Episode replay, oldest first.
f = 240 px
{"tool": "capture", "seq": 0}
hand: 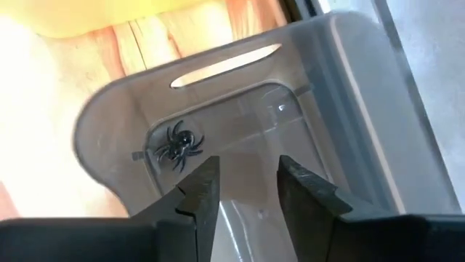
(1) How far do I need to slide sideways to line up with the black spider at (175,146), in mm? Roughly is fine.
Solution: 49 mm to the left.
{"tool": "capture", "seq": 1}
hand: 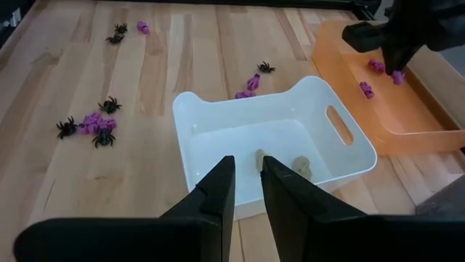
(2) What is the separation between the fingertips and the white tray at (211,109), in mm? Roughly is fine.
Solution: 195 mm.
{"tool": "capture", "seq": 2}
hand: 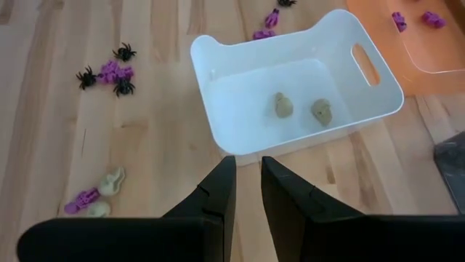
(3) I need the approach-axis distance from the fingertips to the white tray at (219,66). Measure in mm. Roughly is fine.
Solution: 212 mm.
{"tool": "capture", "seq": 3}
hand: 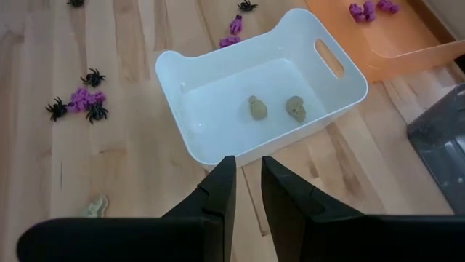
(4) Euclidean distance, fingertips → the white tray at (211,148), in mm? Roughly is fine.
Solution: 184 mm.
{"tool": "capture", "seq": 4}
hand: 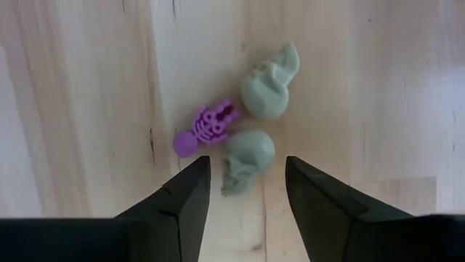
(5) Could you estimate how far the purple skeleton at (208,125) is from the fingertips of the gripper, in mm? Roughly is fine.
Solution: 29 mm.
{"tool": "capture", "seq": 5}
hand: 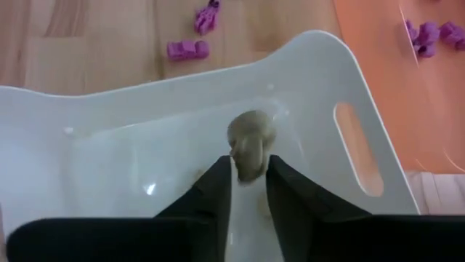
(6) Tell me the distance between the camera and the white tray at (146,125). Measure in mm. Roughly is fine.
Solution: 177 mm.
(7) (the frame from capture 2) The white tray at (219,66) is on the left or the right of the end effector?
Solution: Left.
